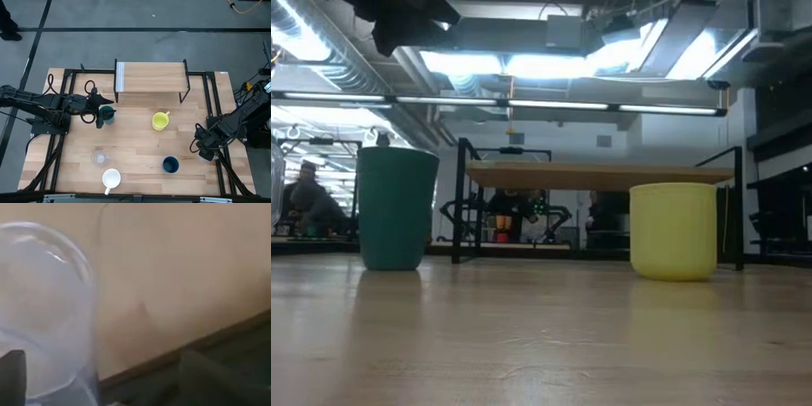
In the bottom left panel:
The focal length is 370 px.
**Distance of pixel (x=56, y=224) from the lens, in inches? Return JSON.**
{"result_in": 6.5}

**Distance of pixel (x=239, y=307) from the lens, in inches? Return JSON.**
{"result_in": 7.6}

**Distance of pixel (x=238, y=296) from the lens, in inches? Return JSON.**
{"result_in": 7.5}

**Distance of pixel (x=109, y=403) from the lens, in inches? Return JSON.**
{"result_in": 7.6}

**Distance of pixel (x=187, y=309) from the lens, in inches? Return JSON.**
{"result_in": 7.6}

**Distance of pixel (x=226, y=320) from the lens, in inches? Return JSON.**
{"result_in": 7.7}

